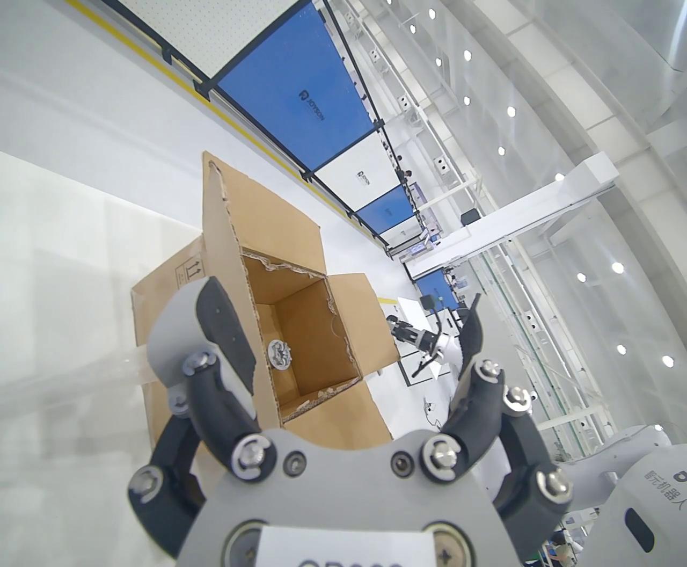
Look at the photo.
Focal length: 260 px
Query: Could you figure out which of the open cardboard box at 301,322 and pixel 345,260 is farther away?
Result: pixel 345,260
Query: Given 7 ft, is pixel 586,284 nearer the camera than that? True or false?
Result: False.
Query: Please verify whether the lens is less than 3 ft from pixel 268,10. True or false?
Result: False.
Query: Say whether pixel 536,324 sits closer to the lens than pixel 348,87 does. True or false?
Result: False.
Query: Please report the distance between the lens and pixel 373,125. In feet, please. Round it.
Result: 9
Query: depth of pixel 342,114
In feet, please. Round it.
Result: 8
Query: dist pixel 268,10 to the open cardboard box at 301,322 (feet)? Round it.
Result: 7
